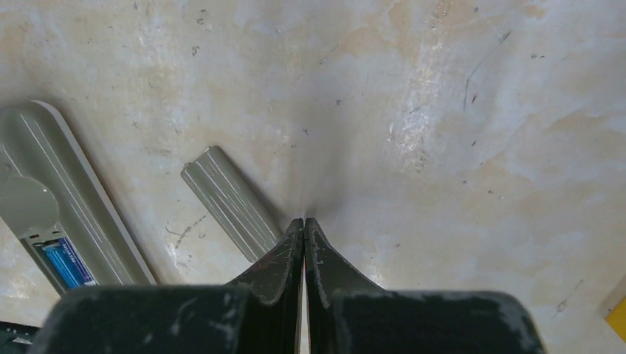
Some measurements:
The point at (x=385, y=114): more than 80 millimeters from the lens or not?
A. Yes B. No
A. Yes
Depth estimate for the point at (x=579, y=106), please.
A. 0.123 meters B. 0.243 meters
A. 0.123 meters
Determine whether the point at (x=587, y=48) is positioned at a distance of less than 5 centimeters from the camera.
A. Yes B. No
B. No
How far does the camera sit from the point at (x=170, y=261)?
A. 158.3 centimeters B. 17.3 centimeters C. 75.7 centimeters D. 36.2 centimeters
B. 17.3 centimeters
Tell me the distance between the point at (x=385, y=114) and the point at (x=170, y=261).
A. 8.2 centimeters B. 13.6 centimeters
B. 13.6 centimeters
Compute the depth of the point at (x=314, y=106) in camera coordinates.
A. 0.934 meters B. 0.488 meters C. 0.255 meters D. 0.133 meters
D. 0.133 meters
